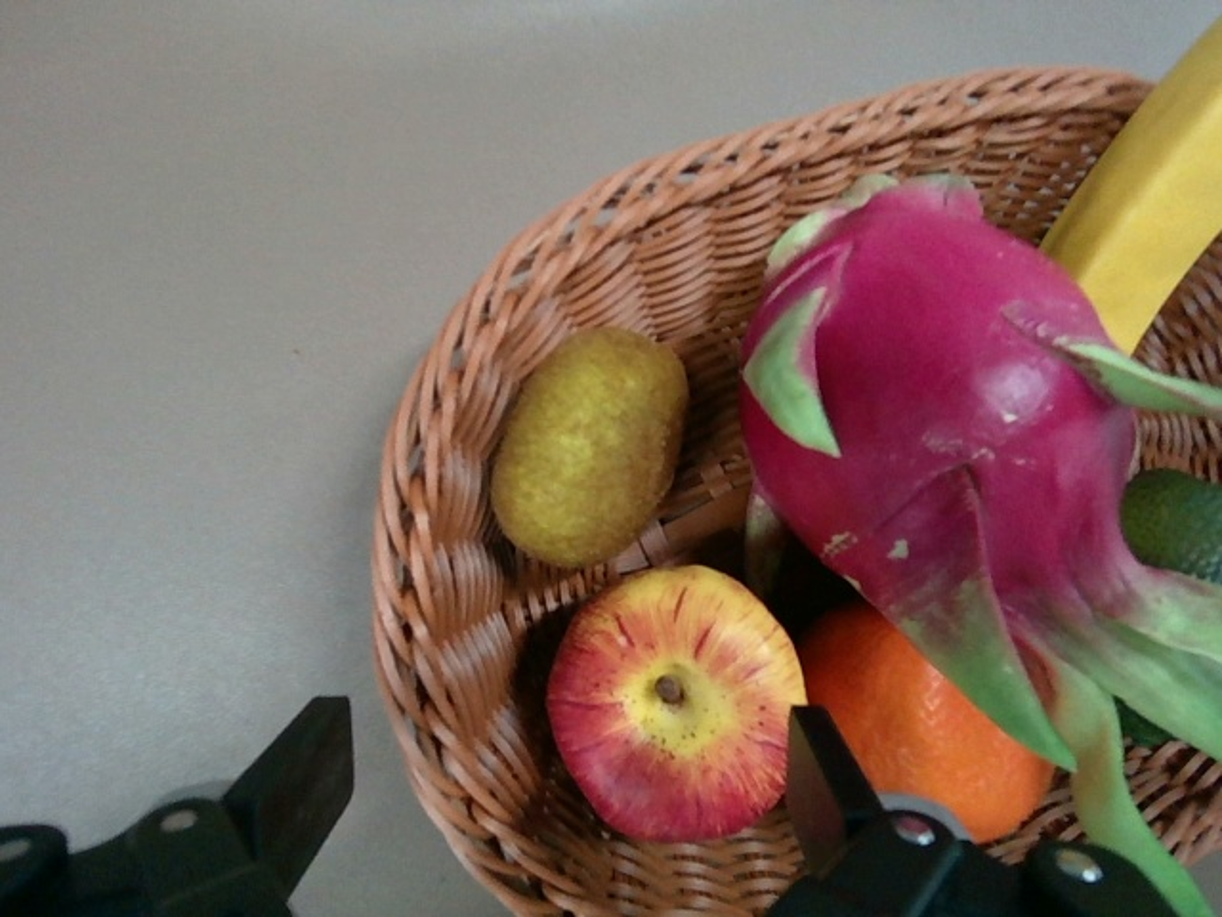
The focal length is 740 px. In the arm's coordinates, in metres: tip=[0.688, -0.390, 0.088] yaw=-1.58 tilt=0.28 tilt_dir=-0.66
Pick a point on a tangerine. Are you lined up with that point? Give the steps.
Tangerine: pixel (919, 736)
Where the gripper would land: (561, 726)
Offset right in the picture ≈ 0.093 m
Offset up in the picture ≈ -0.006 m
Picture right, in the arm's axes = (cos(yaw), sin(yaw)) = (cos(-1.58), sin(-1.58)) = (-0.009, -1.000)
Picture up, in the arm's axes = (-sin(yaw), cos(yaw)) = (1.000, -0.009)
Move = offset right × picture right + offset up × picture up = 0.093 × (-0.009, -1.000) + (-0.006) × (1.000, -0.009) = (-0.007, -0.093) m
Goal = tip + move = (0.688, -0.390) + (-0.007, -0.093) = (0.681, -0.483) m
Distance to move = √((-0.007)² + (-0.093)²) = 0.093 m
Lined up (within 0.02 m)? 0.093 ≥ 0.02, so no
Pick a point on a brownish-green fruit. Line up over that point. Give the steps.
Brownish-green fruit: pixel (583, 467)
Where the gripper would land: (561, 726)
Offset right in the picture ≈ 0.006 m
Offset up in the picture ≈ 0.065 m
Picture right, in the arm's axes = (cos(yaw), sin(yaw)) = (cos(-1.58), sin(-1.58)) = (-0.009, -1.000)
Picture up, in the arm's axes = (-sin(yaw), cos(yaw)) = (1.000, -0.009)
Move = offset right × picture right + offset up × picture up = 0.006 × (-0.009, -1.000) + 0.065 × (1.000, -0.009) = (0.065, -0.007) m
Goal = tip + move = (0.688, -0.390) + (0.065, -0.007) = (0.753, -0.397) m
Distance to move = √(0.065² + (-0.007)²) = 0.065 m
Already lined up (within 0.02 m)? 0.065 ≥ 0.02, so no
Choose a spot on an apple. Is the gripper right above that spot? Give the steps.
Apple: pixel (676, 682)
Where the gripper would land: (561, 726)
Offset right in the picture ≈ 0.029 m
Offset up in the picture ≈ 0.010 m
Picture right, in the arm's axes = (cos(yaw), sin(yaw)) = (cos(-1.58), sin(-1.58)) = (-0.009, -1.000)
Picture up, in the arm's axes = (-sin(yaw), cos(yaw)) = (1.000, -0.009)
Move = offset right × picture right + offset up × picture up = 0.029 × (-0.009, -1.000) + 0.010 × (1.000, -0.009) = (0.010, -0.029) m
Goal = tip + move = (0.688, -0.390) + (0.010, -0.029) = (0.698, -0.419) m
Distance to move = √(0.010² + (-0.029)²) = 0.031 m
Lined up (within 0.02 m)? 0.031 ≥ 0.02, so no
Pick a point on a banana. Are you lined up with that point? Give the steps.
Banana: pixel (1138, 220)
Where the gripper would land: (561, 726)
Offset right in the picture ≈ 0.178 m
Offset up in the picture ≈ 0.140 m
Picture right, in the arm's axes = (cos(yaw), sin(yaw)) = (cos(-1.58), sin(-1.58)) = (-0.009, -1.000)
Picture up, in the arm's axes = (-sin(yaw), cos(yaw)) = (1.000, -0.009)
Move = offset right × picture right + offset up × picture up = 0.178 × (-0.009, -1.000) + 0.140 × (1.000, -0.009) = (0.138, -0.179) m
Goal = tip + move = (0.688, -0.390) + (0.138, -0.179) = (0.826, -0.569) m
Distance to move = √(0.138² + (-0.179)²) = 0.226 m
Lined up (within 0.02 m)? 0.226 ≥ 0.02, so no
